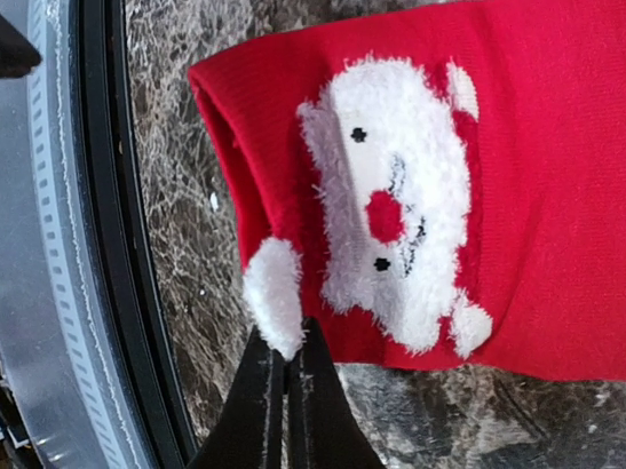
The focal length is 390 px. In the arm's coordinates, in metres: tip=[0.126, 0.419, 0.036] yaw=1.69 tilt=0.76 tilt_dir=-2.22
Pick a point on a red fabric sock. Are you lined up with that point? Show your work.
Red fabric sock: at (442, 168)
Going straight down, the gripper lands at: (338, 300)
Offset right in the picture ≈ 0.027 m
Offset up in the picture ≈ 0.036 m
Picture right, in the arm's axes = (cos(yaw), sin(yaw)) = (cos(1.69), sin(1.69)) = (-0.119, 0.993)
Picture up, in the arm's axes = (-sin(yaw), cos(yaw)) = (-0.993, -0.119)
Move = offset right · picture right + offset up · picture up = 0.027 · (-0.119, 0.993) + 0.036 · (-0.993, -0.119) = (-0.039, 0.023) m
Target = tip + move = (0.126, 0.419) + (-0.039, 0.023) = (0.087, 0.442) m
Length of the move = √((-0.039)² + 0.023²) = 0.045 m
Lined up (within 0.02 m)? 0.045 ≥ 0.02, so no
